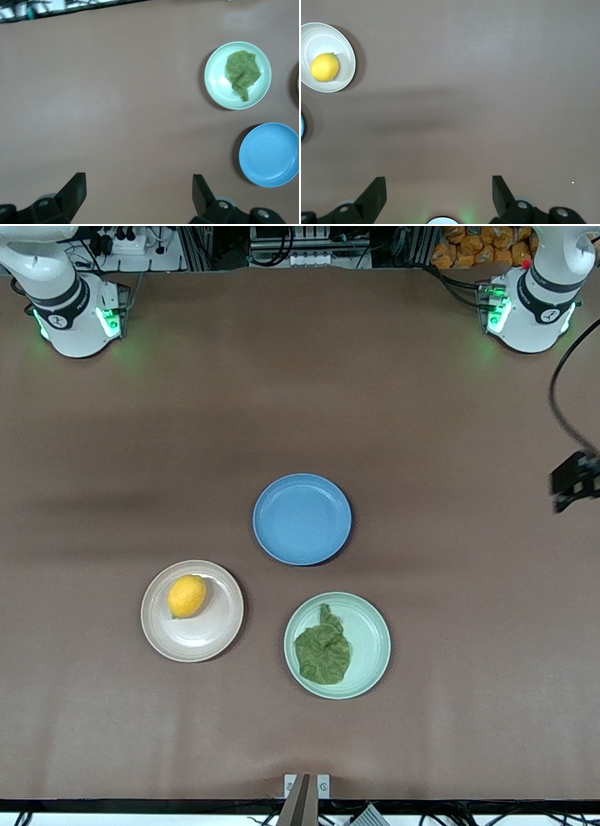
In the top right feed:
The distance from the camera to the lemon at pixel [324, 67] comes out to 49 cm.
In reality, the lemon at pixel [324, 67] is 8 cm wide.
